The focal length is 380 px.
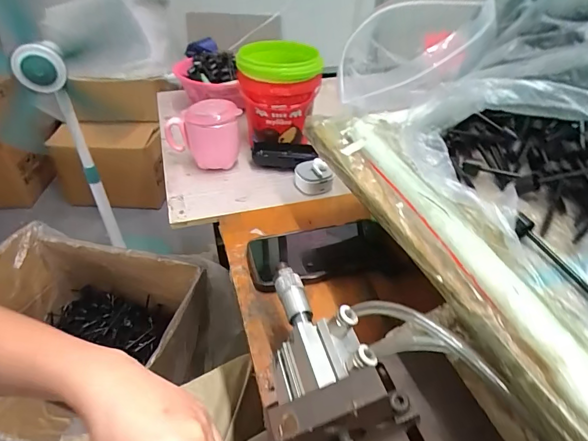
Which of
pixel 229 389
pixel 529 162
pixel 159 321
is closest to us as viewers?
pixel 529 162

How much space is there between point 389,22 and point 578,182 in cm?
37.7

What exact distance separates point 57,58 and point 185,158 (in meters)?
0.521

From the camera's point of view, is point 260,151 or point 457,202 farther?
point 260,151

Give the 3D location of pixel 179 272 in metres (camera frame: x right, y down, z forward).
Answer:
(-0.255, 0.115, 0.833)

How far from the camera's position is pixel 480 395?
10.91 inches

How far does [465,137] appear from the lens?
14.60 inches

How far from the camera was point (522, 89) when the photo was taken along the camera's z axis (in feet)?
0.945

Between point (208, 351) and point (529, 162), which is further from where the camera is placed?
point (208, 351)

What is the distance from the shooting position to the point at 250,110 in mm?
621

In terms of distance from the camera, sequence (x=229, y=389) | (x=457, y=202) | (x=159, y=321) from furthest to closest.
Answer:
1. (x=159, y=321)
2. (x=229, y=389)
3. (x=457, y=202)

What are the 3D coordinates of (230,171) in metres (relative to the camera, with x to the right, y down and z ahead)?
(-0.102, -0.079, 0.607)

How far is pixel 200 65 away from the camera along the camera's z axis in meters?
0.790

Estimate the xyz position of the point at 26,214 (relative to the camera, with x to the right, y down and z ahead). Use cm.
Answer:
(-124.2, -2.7, 174.6)

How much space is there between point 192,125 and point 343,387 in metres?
0.453

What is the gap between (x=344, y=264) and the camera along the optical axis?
1.456 feet

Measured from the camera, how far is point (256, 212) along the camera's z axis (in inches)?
20.85

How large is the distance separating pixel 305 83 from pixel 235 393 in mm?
451

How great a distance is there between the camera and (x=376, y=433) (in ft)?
0.811

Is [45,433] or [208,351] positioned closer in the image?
[45,433]

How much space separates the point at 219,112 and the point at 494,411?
48.2 centimetres

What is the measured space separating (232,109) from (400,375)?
44.4cm

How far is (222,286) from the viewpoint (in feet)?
2.644
